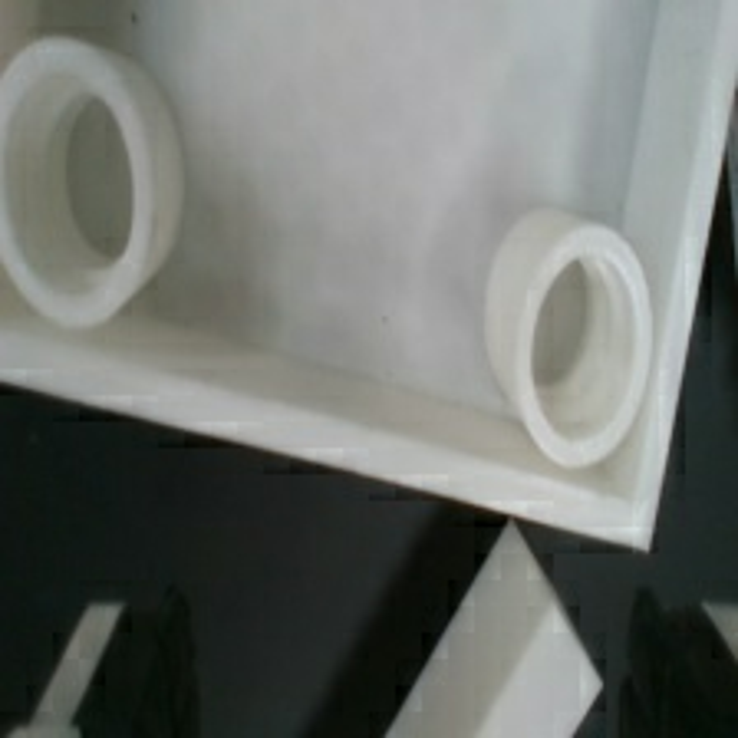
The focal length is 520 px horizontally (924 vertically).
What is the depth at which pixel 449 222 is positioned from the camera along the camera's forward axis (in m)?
0.168

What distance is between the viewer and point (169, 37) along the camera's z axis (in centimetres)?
15.4

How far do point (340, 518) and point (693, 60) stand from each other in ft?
0.428

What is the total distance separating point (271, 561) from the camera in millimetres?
174

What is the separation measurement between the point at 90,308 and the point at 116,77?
0.034 m

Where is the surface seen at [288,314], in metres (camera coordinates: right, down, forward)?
(-0.028, -0.009, 0.167)

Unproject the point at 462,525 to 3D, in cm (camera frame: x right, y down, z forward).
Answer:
(3.0, 3.1, 17.8)

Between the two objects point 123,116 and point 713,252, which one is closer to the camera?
point 123,116

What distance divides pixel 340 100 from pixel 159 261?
0.198 feet

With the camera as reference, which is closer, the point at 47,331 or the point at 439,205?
the point at 47,331

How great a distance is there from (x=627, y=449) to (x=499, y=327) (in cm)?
4.5

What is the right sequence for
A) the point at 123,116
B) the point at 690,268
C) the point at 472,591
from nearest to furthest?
the point at 123,116, the point at 690,268, the point at 472,591

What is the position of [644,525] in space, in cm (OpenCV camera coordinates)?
(8.5, 2.9, 16.5)

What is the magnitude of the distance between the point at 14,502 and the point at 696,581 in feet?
0.754

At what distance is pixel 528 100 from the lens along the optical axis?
0.165 meters

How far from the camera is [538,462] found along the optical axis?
0.160 meters

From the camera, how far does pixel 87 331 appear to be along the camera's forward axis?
14.6cm

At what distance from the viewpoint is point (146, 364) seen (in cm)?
14.2

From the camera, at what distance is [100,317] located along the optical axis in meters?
0.138

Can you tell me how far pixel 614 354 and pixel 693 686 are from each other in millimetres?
102

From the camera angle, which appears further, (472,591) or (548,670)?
(472,591)

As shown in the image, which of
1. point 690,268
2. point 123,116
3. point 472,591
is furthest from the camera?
point 472,591

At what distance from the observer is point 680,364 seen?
0.159 metres
